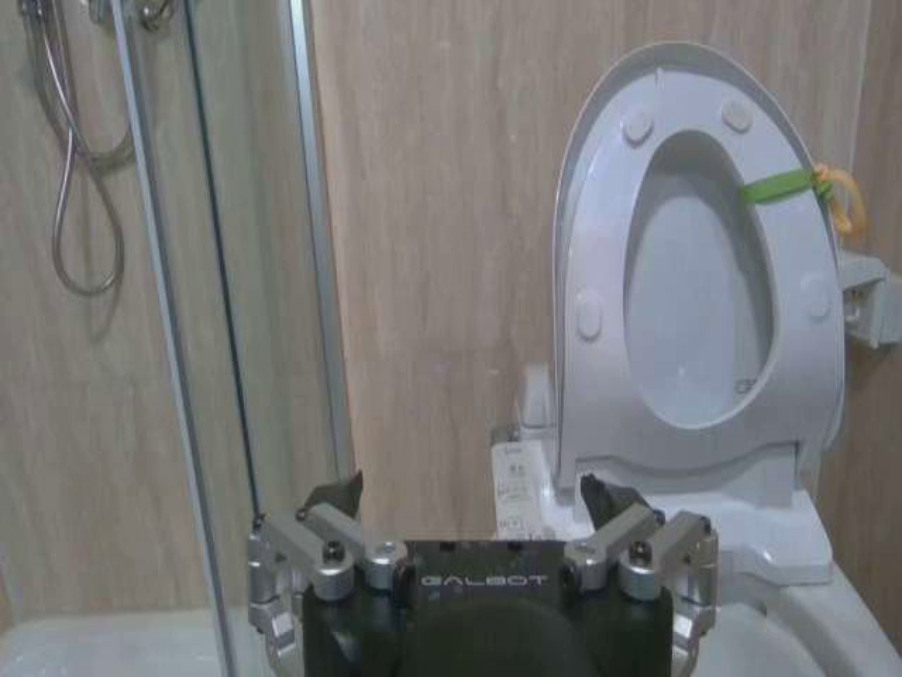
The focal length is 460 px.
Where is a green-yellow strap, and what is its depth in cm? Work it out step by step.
Location: (778, 186)
Edge pixels: (743, 188), (830, 183)
Apparent size = sqrt((830 - 743)^2 + (188 - 183)^2) = 87 px
Actual size: about 10.9 cm
Distance from the camera = focal length * actual size / apparent size = 460 * 10.9 / 87 = 57.6 cm
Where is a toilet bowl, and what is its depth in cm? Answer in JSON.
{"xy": [694, 394], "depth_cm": 68.8}
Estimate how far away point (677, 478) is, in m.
0.671
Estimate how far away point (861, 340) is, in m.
0.867
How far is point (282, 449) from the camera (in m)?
0.931
